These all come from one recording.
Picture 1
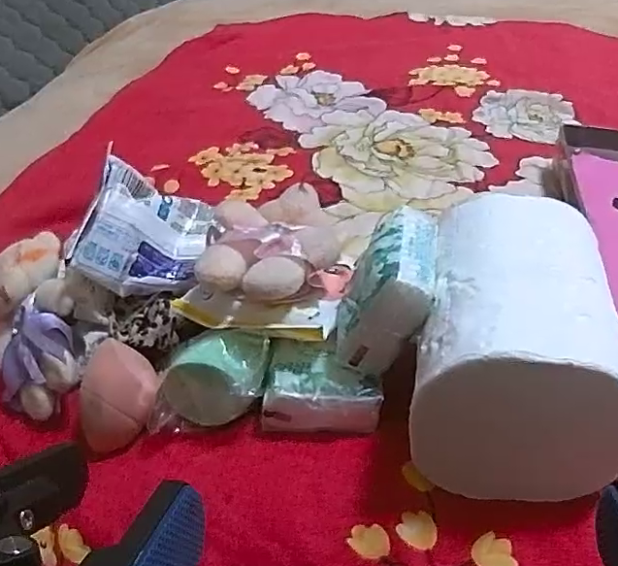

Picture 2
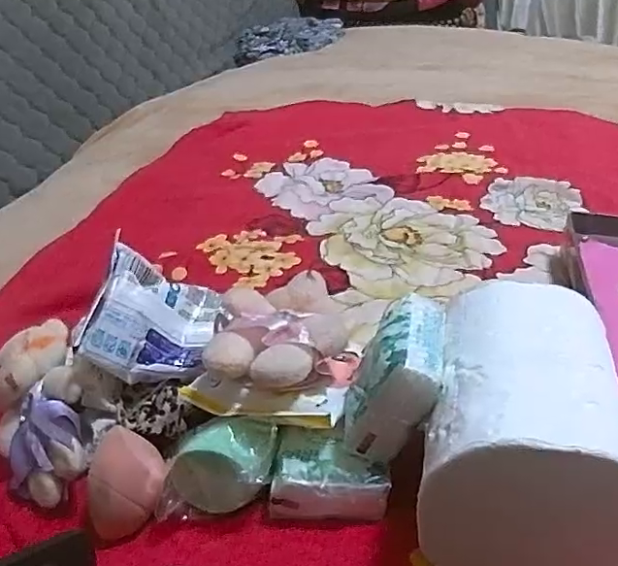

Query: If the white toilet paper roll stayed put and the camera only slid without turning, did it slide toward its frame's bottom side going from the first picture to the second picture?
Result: no
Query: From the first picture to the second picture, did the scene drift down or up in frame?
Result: down
